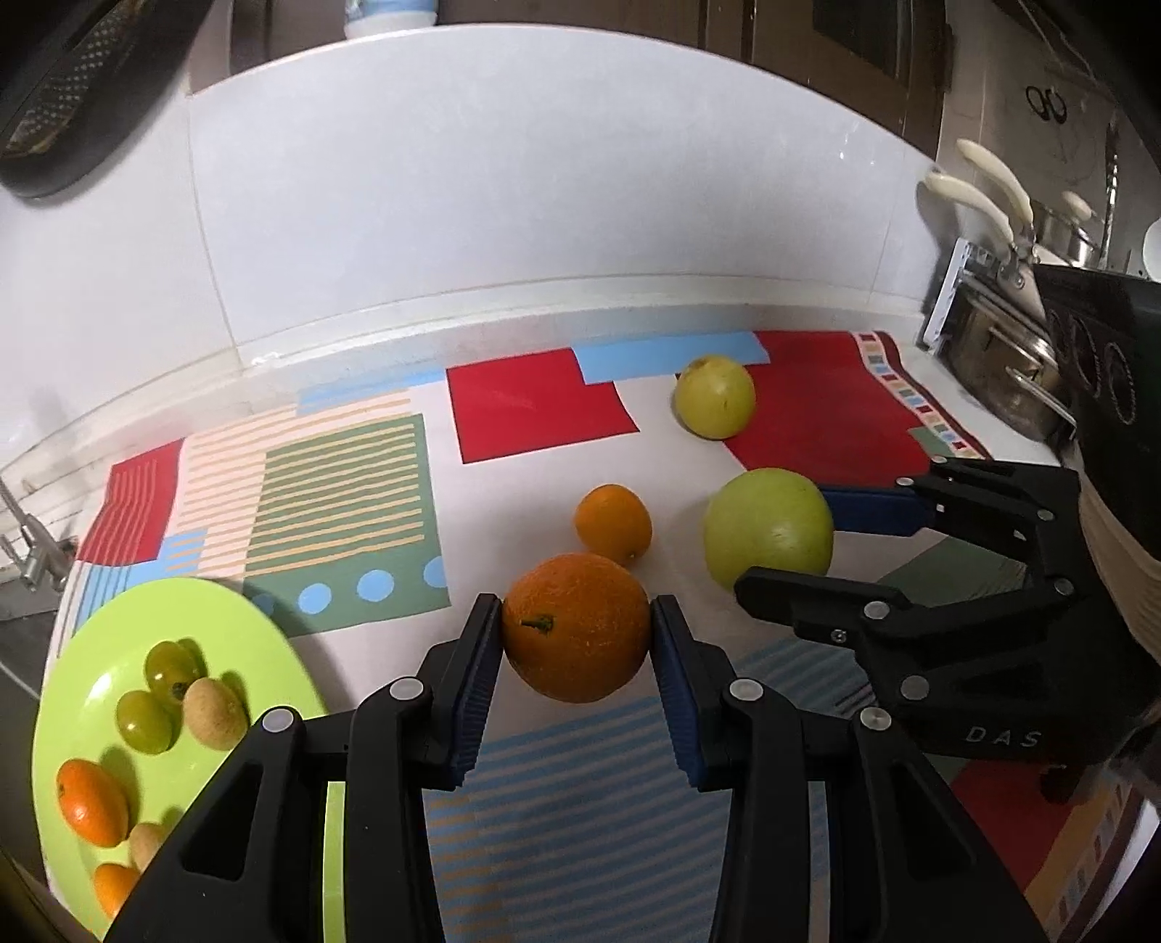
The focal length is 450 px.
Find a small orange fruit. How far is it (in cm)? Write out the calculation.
Position in the image: (610, 519)
Edges: (590, 492), (638, 556)
Size in the image = sqrt((638 - 590)^2 + (556 - 492)^2) = 80 px
Physical size: about 3.4 cm
Depth = focal length * physical size / size in the image = 450 * 3.4 / 80 = 19.1 cm
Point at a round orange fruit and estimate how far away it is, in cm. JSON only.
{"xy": [574, 614], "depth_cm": 10.3}
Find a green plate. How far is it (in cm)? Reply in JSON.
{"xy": [244, 646], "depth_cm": 13.5}
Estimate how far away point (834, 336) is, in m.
0.349
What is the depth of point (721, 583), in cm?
16.2
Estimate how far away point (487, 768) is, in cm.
13.1
